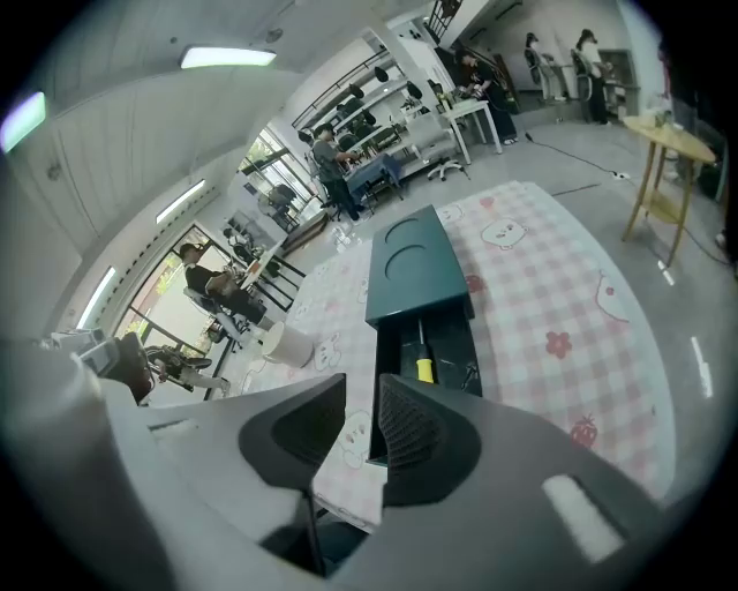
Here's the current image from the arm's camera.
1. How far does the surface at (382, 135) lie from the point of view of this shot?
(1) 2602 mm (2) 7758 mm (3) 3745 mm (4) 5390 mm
(1)
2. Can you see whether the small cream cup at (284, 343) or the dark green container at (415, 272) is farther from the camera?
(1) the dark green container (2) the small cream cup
(2)
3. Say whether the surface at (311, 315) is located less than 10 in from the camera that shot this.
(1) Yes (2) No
(2)
